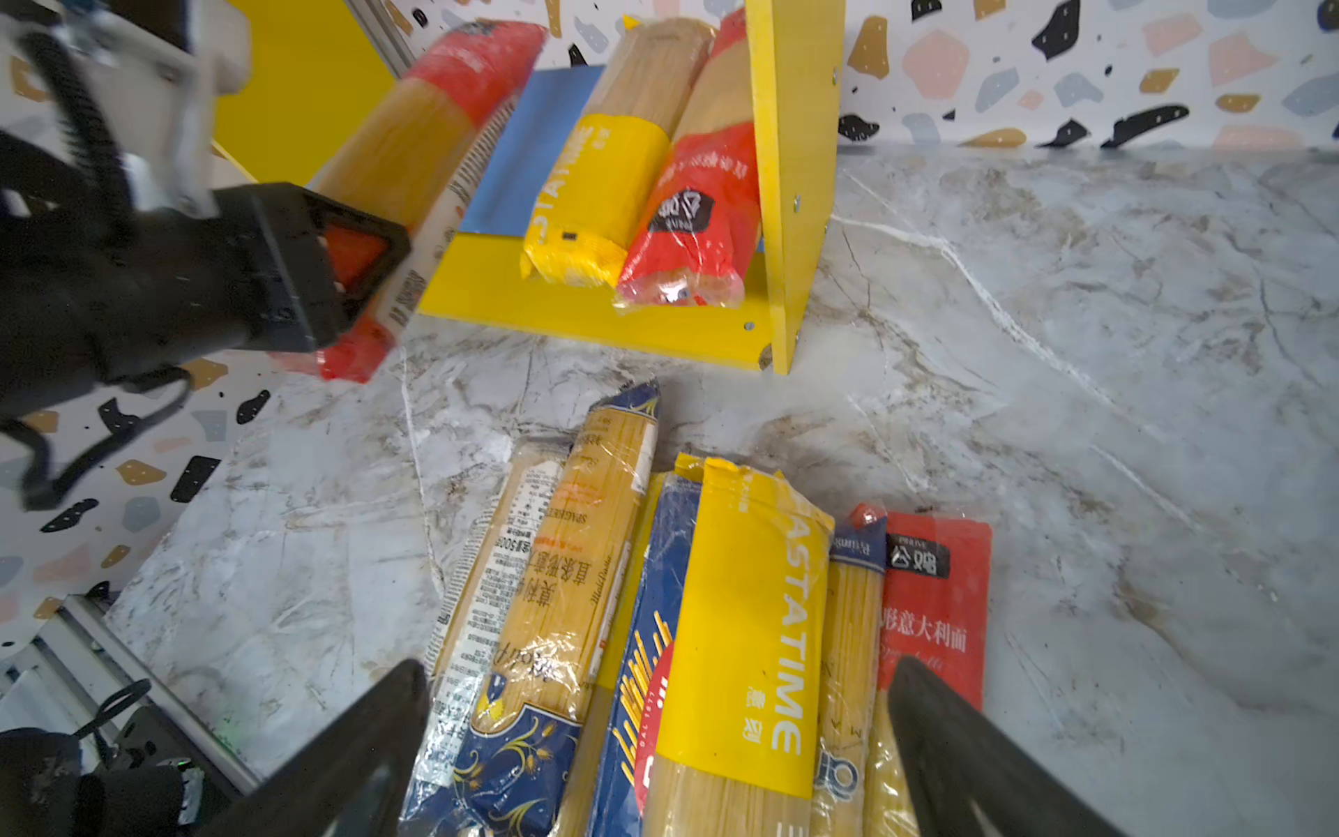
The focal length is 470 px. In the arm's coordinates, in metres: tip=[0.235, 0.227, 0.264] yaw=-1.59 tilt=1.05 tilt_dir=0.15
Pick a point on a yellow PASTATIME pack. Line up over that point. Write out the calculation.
Yellow PASTATIME pack: at (741, 699)
Going straight down, the gripper lands at: (751, 706)
Offset right in the picture: about -0.004 m
Offset up in the picture: about 0.003 m
Picture right, in the arm's axes = (cos(yaw), sin(yaw)) = (cos(-1.59), sin(-1.59)) = (-0.019, -1.000)
Picture up, in the arm's axes = (-sin(yaw), cos(yaw)) = (1.000, -0.019)
Move = offset right * picture right + offset up * picture up = -0.004 * (-0.019, -1.000) + 0.003 * (1.000, -0.019) = (0.003, 0.004) m
New position = tip + move = (0.235, 0.227) + (0.003, 0.004) = (0.238, 0.231) m
Distance to move = sqrt(0.003^2 + 0.004^2) = 0.005 m
Lined up to begin with (within 0.02 m)? 0.005 < 0.02, so yes
